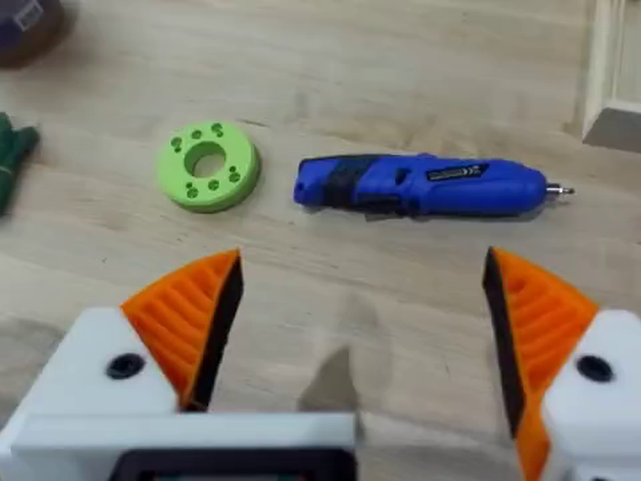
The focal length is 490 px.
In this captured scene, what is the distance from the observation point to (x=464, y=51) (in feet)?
1.572

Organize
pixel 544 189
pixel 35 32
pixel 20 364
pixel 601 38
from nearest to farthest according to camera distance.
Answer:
pixel 544 189 < pixel 20 364 < pixel 601 38 < pixel 35 32

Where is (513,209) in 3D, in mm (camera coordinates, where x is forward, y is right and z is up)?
(380, 153, 25)

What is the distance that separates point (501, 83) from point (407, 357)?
0.277 metres

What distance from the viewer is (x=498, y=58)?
47.1 centimetres

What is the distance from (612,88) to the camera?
0.406 meters

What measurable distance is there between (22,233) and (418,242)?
0.357 meters

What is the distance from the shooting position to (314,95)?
47.9cm

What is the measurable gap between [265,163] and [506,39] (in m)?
0.273

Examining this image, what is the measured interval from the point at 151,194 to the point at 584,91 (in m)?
0.415

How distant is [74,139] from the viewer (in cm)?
49.3

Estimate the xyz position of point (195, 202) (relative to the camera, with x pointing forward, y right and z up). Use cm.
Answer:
(42.7, -10.7, 3.3)

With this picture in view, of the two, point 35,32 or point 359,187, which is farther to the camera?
point 35,32

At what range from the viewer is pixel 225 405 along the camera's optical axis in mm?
380

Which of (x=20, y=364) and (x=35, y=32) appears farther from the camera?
(x=35, y=32)

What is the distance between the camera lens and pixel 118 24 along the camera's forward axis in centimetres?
54.7

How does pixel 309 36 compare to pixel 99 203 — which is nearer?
pixel 99 203

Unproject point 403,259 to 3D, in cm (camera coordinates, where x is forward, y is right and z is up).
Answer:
(40.5, 7.0, -1.6)

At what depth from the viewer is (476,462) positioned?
1.121ft

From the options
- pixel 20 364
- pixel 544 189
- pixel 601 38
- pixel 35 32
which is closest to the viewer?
pixel 544 189

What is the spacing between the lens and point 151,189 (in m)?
0.461

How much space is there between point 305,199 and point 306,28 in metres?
0.217

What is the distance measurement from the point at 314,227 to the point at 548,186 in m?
0.199
